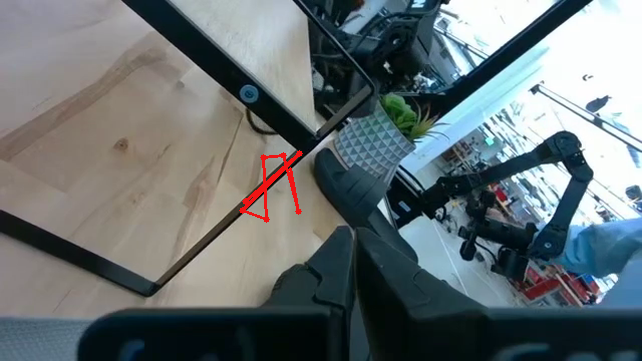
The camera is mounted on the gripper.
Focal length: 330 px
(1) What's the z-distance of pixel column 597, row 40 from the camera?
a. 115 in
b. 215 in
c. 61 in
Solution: a. 115 in
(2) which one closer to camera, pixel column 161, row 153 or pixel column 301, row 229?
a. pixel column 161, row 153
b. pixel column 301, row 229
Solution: a. pixel column 161, row 153
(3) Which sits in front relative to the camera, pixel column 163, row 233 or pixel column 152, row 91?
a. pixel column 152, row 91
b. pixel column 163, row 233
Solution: b. pixel column 163, row 233
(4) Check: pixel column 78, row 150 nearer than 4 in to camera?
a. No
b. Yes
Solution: a. No
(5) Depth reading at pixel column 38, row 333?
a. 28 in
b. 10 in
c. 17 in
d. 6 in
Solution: d. 6 in
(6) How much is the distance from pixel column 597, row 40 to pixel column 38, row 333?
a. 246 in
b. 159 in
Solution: b. 159 in
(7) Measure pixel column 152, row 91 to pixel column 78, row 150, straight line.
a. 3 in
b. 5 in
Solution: b. 5 in
